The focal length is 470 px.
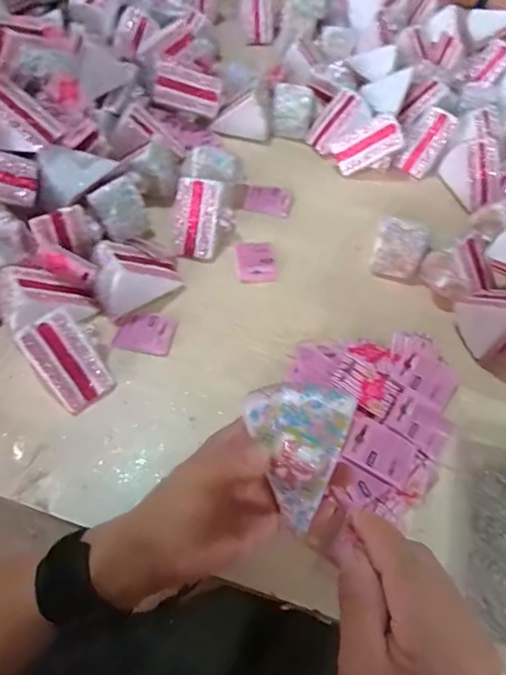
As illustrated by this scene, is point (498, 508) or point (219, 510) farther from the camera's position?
point (498, 508)

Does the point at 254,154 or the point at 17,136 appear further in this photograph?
the point at 254,154

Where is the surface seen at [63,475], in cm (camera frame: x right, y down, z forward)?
(-15.9, 11.6, 39.6)

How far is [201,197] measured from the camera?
1.686 feet

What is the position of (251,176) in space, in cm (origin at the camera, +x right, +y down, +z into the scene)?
(-0.1, -20.6, 60.3)

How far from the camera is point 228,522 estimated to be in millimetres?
300

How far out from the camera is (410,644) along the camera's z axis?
0.599ft

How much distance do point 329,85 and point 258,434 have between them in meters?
0.604

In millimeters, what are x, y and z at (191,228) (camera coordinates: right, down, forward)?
(-68, -121, 523)

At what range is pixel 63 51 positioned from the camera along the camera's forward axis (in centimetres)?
55.7

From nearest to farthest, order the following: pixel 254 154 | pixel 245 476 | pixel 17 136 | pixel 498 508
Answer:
1. pixel 245 476
2. pixel 498 508
3. pixel 17 136
4. pixel 254 154

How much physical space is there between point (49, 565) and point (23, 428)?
0.535 feet

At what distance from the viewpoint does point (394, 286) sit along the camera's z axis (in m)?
0.544

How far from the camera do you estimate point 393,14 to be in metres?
0.780

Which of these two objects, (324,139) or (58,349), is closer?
(58,349)

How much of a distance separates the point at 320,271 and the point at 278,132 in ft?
0.780

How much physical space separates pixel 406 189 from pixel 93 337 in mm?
450

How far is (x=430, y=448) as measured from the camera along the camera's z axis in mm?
431

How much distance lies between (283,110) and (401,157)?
174mm

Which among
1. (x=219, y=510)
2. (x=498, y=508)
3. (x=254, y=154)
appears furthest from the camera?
(x=254, y=154)

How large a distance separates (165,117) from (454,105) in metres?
0.410

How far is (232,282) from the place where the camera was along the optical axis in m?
0.519

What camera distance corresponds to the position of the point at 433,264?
0.536 meters
